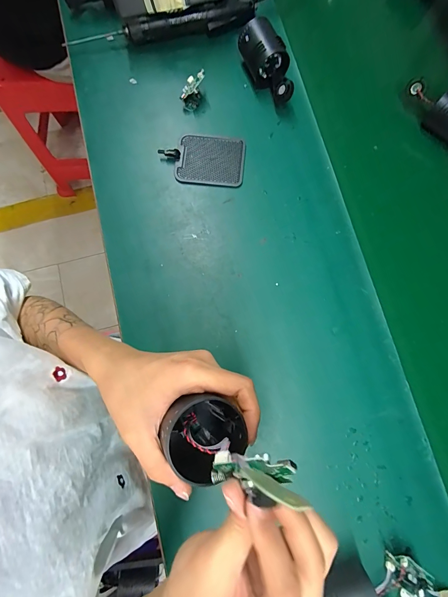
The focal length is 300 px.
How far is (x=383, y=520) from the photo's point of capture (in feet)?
1.166

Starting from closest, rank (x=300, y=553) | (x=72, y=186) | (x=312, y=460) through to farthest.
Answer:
(x=300, y=553) → (x=312, y=460) → (x=72, y=186)

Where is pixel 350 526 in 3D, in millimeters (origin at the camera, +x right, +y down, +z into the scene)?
(152, 274, 358)

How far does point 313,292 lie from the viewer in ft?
1.324

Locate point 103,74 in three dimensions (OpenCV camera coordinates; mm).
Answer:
(-187, -350, 465)

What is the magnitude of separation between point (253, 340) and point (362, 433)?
0.177 meters

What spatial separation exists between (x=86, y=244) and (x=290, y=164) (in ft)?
3.310

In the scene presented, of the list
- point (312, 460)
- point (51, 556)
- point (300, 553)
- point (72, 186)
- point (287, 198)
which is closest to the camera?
point (300, 553)

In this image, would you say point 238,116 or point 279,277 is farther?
point 238,116

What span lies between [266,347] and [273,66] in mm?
412

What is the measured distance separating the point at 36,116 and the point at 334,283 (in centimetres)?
124.9

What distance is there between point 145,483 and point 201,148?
473 millimetres

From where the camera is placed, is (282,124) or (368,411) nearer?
(368,411)

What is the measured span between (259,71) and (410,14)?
14.69 inches

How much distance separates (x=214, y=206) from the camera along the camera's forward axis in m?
0.427

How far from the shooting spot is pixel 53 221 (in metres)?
1.242

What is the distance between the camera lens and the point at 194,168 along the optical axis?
43.6cm

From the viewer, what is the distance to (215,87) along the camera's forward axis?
1.520 ft

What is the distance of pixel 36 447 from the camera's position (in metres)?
0.224

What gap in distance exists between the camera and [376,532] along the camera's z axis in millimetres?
353

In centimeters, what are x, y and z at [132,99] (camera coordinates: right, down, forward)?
(-14.1, -30.7, 45.8)

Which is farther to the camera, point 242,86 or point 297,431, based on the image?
point 242,86

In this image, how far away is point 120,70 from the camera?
46.6 cm
